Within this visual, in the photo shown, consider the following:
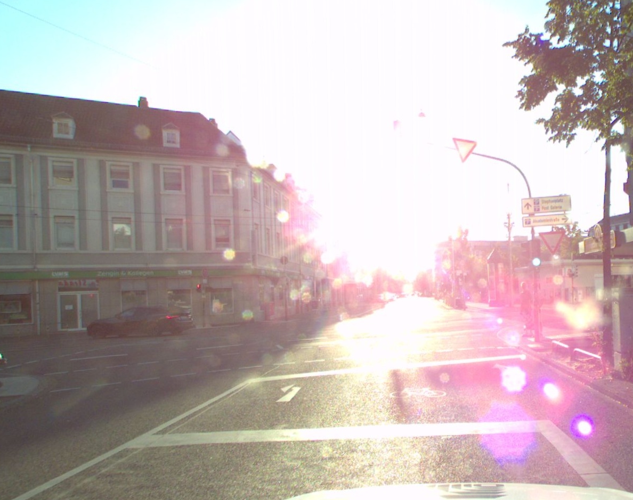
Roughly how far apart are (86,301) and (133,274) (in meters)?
3.10

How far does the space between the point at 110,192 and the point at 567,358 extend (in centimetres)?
3251

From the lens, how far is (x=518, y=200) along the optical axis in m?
14.7

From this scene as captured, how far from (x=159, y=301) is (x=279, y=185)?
1448cm

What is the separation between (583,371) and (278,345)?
1089 centimetres

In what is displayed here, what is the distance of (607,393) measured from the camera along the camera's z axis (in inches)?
261

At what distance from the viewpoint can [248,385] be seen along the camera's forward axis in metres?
9.66

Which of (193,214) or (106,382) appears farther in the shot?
(193,214)

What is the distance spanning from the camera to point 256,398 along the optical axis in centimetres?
816

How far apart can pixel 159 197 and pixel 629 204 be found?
29.3 meters

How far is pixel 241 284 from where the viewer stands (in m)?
38.0

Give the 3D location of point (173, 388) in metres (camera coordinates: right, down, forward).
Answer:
(-2.40, 2.49, 10.13)

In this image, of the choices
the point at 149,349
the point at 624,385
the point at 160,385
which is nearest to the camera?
the point at 624,385

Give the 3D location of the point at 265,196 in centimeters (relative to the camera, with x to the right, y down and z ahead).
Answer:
(-343, -395, 4276)

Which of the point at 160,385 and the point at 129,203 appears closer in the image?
the point at 160,385

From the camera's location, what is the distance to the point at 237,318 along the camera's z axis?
37.8 meters

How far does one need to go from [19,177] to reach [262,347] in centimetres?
2514

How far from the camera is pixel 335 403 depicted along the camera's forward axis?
7397mm

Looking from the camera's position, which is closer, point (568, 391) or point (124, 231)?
point (568, 391)

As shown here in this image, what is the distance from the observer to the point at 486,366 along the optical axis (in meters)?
10.1

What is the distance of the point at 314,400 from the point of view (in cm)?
777

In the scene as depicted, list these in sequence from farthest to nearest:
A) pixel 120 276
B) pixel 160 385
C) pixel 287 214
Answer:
pixel 287 214 > pixel 120 276 > pixel 160 385

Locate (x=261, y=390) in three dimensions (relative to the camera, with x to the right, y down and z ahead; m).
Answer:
(-0.83, 2.35, 9.10)
